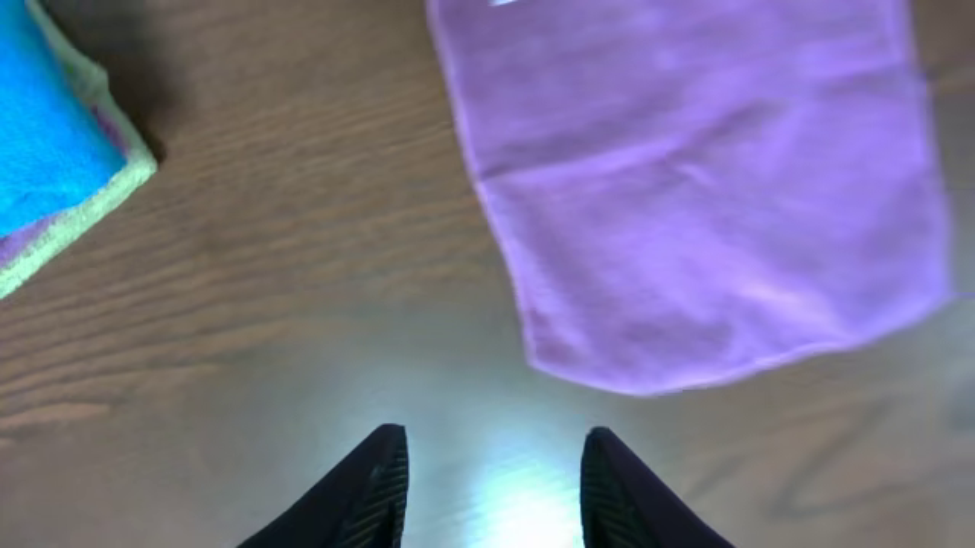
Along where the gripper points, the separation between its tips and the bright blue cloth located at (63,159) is 14 cm.
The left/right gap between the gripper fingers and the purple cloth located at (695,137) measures 13 cm right.
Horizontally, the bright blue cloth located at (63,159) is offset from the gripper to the left.
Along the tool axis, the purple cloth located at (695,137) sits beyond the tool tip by 25 cm.
